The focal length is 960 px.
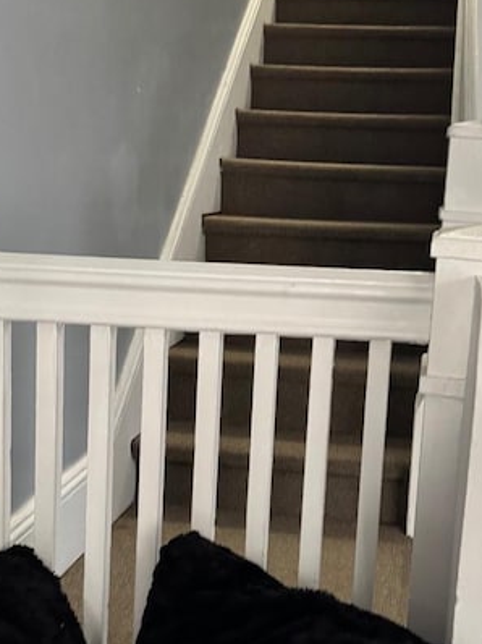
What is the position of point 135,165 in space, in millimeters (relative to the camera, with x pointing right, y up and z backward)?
(-250, 372, -2322)

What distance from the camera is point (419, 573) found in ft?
3.67

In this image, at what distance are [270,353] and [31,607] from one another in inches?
15.7

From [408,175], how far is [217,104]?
652 millimetres

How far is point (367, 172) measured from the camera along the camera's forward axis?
9.54 feet

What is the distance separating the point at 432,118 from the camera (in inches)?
120

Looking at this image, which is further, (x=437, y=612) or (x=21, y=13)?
(x=21, y=13)

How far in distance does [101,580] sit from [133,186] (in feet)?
4.08

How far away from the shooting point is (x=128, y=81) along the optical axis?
2236 mm

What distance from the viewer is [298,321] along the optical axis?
112 cm

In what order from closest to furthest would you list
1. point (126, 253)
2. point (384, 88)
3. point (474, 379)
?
point (474, 379), point (126, 253), point (384, 88)

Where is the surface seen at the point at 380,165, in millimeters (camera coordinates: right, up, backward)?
(443, 493, -3015)

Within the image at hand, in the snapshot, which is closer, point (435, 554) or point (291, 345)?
point (435, 554)

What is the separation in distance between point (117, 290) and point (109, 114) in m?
1.05

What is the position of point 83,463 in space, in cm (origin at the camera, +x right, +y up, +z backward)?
(-34, -30, -209)

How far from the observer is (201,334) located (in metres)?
1.17

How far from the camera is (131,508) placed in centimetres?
236

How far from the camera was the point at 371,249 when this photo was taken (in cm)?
276

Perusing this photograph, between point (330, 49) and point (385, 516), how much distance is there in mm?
2003

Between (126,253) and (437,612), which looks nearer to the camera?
(437,612)

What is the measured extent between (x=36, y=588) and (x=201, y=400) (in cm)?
29

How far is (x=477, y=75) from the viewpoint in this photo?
2.03 m

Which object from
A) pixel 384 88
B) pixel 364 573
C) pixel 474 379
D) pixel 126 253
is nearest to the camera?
pixel 474 379
